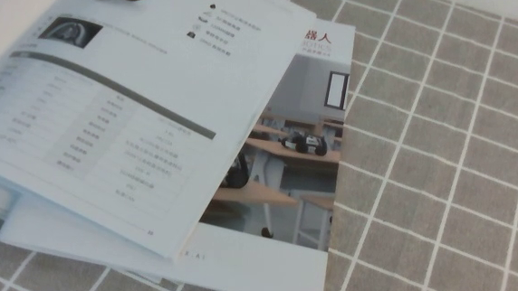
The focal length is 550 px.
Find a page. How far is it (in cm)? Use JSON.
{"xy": [126, 137], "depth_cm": 39.0}
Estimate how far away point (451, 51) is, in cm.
50.7
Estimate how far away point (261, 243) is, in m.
0.371
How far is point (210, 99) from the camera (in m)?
0.426
